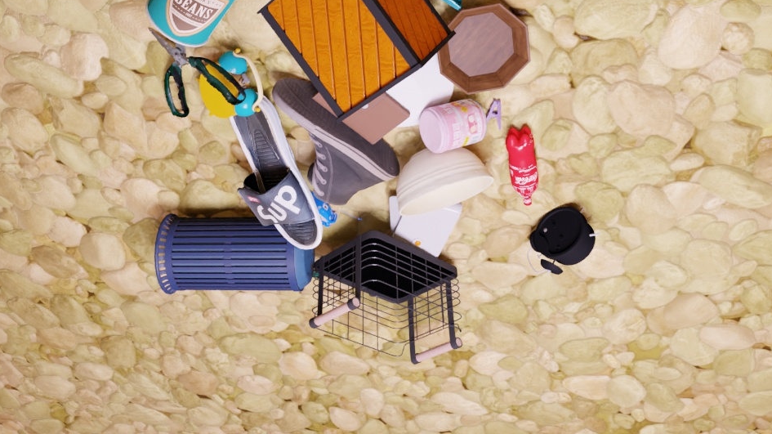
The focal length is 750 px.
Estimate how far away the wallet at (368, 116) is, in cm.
108.8
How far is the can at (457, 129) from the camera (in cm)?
108.6
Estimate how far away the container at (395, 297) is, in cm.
125.5
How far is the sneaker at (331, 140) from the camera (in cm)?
115.2
